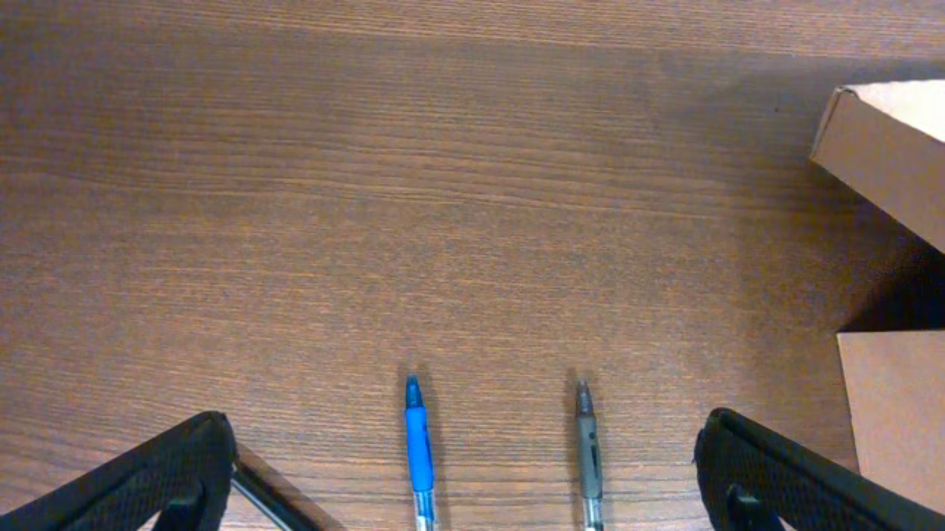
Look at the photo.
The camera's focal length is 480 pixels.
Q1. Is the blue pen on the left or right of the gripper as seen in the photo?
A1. Left.

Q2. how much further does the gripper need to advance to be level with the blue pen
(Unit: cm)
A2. 11.7 cm.

